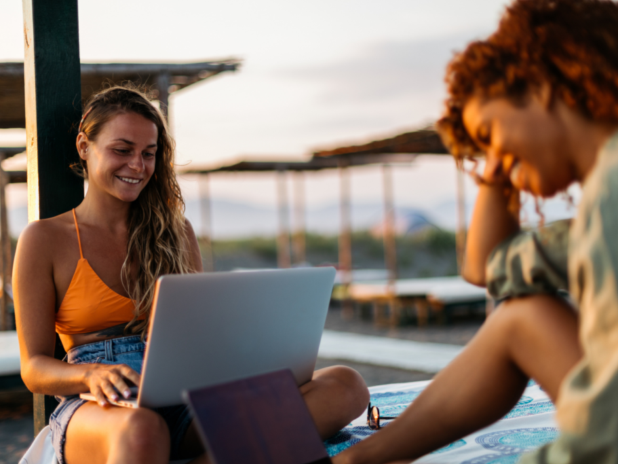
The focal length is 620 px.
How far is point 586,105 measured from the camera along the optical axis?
1.02 meters

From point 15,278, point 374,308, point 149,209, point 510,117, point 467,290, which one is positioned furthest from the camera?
point 374,308

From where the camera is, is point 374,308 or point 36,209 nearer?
point 36,209

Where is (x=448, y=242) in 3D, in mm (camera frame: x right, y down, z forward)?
(5838, 456, 26031)

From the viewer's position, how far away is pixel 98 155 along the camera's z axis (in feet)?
6.61

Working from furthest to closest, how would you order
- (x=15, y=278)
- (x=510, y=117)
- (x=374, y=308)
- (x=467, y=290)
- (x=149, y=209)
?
1. (x=374, y=308)
2. (x=467, y=290)
3. (x=149, y=209)
4. (x=15, y=278)
5. (x=510, y=117)

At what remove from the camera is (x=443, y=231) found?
84.8 feet

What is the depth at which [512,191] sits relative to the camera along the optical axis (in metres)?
1.38

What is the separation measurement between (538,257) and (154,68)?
14.7 feet

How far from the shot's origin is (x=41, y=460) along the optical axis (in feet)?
6.43

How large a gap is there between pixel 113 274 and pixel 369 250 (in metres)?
25.3

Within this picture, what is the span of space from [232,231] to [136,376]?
118 ft

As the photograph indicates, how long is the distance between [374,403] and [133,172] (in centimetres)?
145

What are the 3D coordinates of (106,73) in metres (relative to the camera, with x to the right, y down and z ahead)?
(-1.66, -1.30, 5.02)

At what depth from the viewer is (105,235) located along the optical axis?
2.05 meters

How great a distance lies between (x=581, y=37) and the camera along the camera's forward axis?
3.38ft

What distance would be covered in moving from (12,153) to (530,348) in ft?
23.3

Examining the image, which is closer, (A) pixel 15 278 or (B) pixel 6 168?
(A) pixel 15 278

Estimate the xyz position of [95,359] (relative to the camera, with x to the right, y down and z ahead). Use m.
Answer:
(-0.63, 0.38, 1.82)

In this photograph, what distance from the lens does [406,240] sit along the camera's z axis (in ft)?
86.3

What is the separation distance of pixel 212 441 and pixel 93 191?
1179mm

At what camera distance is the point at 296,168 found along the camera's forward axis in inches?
491
